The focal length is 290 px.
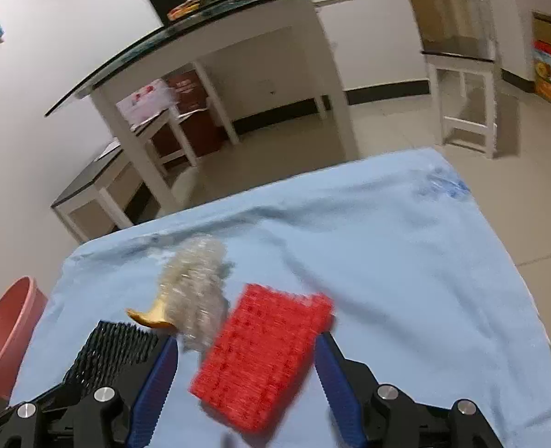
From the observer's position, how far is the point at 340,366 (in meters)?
0.086

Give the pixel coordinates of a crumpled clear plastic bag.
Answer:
(199,293)

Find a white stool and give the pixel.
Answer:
(467,92)

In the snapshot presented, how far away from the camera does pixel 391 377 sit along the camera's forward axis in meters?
0.127

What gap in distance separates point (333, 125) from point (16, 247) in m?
1.662

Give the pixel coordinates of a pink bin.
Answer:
[5, 337]

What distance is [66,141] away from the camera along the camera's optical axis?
106.9 centimetres

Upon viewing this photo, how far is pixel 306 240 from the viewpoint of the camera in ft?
0.750

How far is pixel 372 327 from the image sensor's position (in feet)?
0.506

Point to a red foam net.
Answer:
(262,362)

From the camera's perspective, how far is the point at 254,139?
5.711 feet

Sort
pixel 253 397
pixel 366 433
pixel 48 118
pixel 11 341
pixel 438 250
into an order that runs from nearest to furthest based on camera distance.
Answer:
1. pixel 366 433
2. pixel 253 397
3. pixel 438 250
4. pixel 11 341
5. pixel 48 118

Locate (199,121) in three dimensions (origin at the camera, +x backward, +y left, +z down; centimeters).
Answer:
(-168.8, 46.3, -66.2)

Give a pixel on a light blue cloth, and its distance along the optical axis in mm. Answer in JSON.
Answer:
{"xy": [412, 286], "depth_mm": 164}

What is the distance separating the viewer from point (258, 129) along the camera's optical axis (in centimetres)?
185.9

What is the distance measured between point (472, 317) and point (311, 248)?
0.130 m

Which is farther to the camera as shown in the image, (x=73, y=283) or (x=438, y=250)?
(x=73, y=283)

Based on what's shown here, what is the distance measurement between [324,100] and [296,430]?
6.108ft

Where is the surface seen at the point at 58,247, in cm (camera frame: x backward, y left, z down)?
(-93.4, 89.7, 6.4)

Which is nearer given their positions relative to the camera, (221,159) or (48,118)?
(48,118)

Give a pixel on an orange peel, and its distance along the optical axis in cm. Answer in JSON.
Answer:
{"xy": [151, 318], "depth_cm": 19.7}

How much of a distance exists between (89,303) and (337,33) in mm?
1835

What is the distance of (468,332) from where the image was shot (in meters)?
0.127
